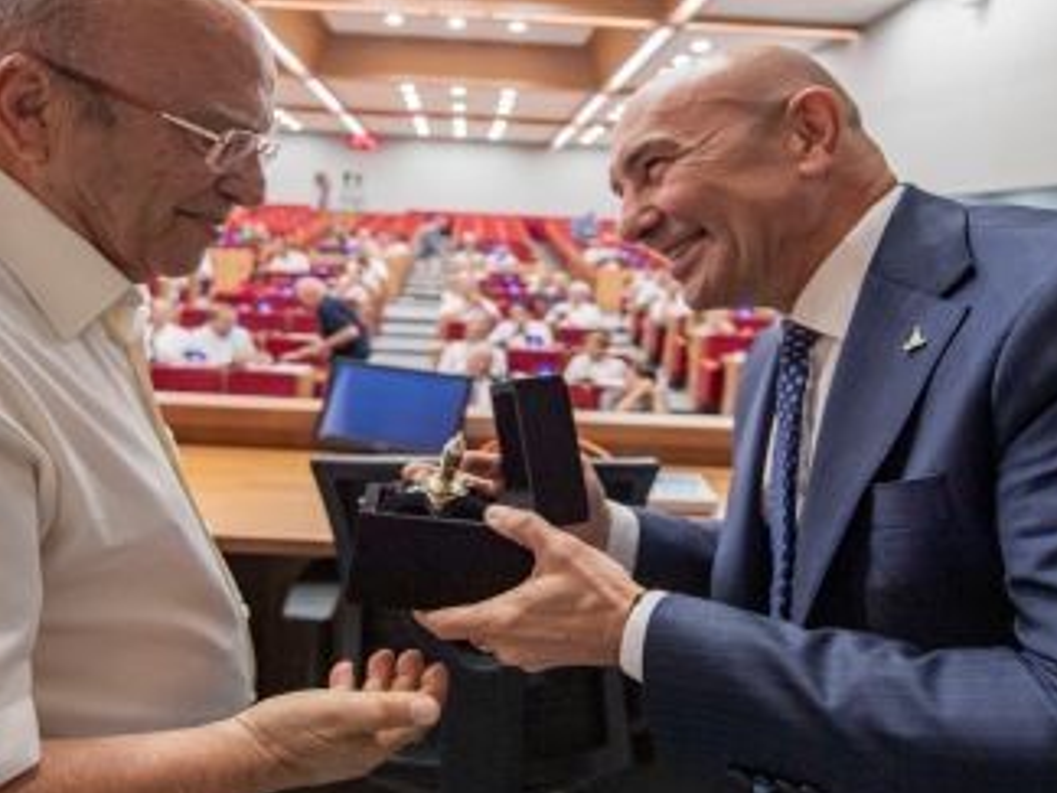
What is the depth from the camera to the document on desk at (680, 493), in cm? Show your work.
Edge pixels: (651, 491), (721, 497)
Physical span across the view: about 23.4 cm
Apparent span = sqrt((721 - 651)^2 + (497 - 491)^2) = 70 px
Focal length: about 820 px
Depth = focal length * physical span / apparent span = 820 * 23.4 / 70 = 274.1 cm
